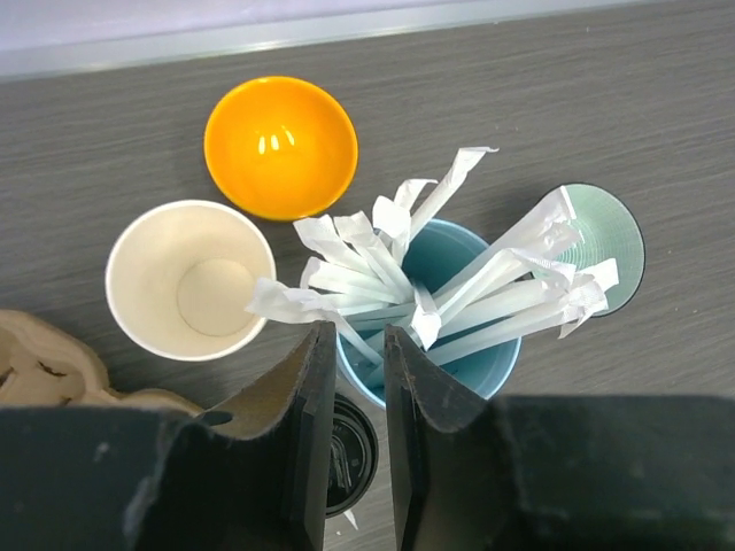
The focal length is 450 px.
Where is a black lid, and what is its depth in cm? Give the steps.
Location: (353, 462)
Opposite edges: (350, 507), (357, 407)
Size in the image = sqrt((357 - 350)^2 + (507 - 407)^2) = 100 px
Actual size: about 7.0 cm
Distance = focal length * actual size / size in the image = 450 * 7.0 / 100 = 31.5 cm
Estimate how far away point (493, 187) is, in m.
0.425
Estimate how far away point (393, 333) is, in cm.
13.2
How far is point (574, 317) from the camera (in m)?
0.204
